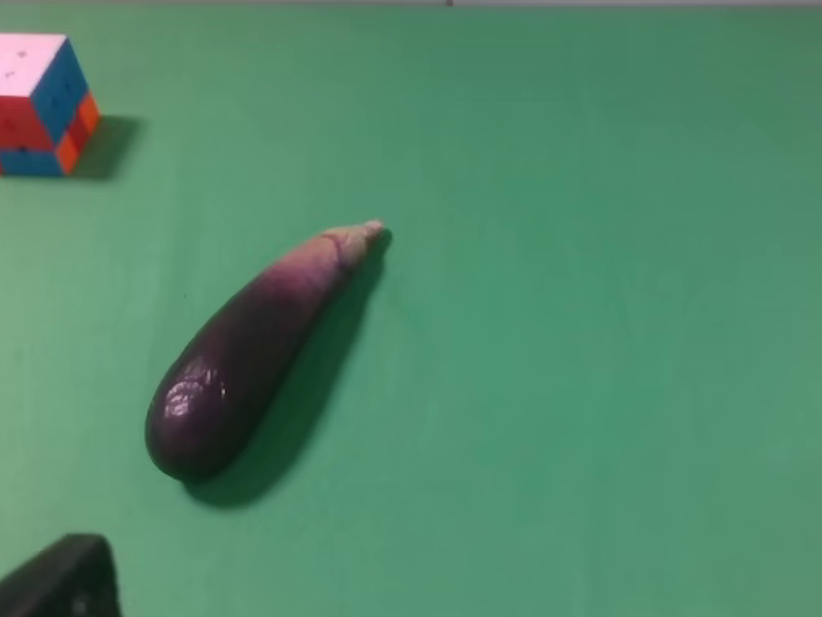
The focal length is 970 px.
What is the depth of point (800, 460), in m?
0.404
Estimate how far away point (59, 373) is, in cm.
45.7
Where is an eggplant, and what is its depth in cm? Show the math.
Position in the image: (246, 368)
Edge pixels: (217, 311), (294, 361)
Apparent size = sqrt((294 - 217)^2 + (361 - 311)^2) = 92 px
True size: about 4.1 cm
Depth = focal length * true size / apparent size = 970 * 4.1 / 92 = 43.2 cm
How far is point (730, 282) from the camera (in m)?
0.474
